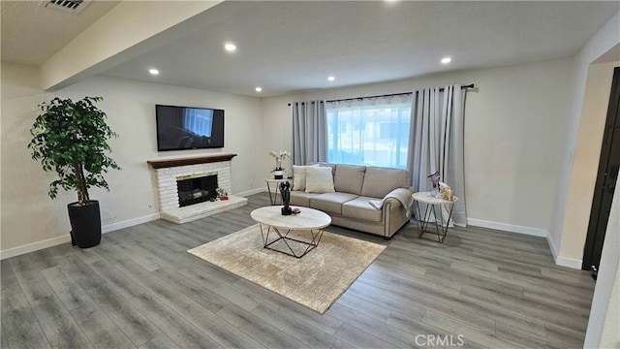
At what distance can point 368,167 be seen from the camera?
444cm

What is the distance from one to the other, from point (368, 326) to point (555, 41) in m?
3.28

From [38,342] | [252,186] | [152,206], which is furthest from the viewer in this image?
[252,186]

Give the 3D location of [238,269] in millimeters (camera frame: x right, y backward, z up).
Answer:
(-781, -2793, -1035)

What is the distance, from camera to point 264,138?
21.4ft

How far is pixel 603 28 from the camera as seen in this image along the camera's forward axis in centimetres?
216

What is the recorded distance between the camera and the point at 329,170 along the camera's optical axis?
4.59 meters

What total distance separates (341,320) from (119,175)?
13.3ft

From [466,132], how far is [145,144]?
5255mm

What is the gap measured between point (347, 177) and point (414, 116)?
1.49 metres

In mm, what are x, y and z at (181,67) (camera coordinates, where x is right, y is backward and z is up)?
(-1728, -3430, 1441)

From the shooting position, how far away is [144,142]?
438cm

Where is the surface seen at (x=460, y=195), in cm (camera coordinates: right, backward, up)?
(234, -395, -32)

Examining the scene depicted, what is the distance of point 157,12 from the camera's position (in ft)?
5.17

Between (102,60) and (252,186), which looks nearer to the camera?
(102,60)

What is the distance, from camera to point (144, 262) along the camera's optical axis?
117 inches

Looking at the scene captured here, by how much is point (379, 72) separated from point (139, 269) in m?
3.98

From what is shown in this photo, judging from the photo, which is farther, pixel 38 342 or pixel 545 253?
pixel 545 253

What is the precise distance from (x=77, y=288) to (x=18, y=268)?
113 centimetres

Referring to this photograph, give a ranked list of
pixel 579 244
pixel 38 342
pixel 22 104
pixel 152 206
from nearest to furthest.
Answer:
1. pixel 38 342
2. pixel 579 244
3. pixel 22 104
4. pixel 152 206

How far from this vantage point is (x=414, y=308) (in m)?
2.14

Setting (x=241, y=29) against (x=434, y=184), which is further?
(x=434, y=184)

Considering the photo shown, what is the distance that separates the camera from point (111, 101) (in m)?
3.96
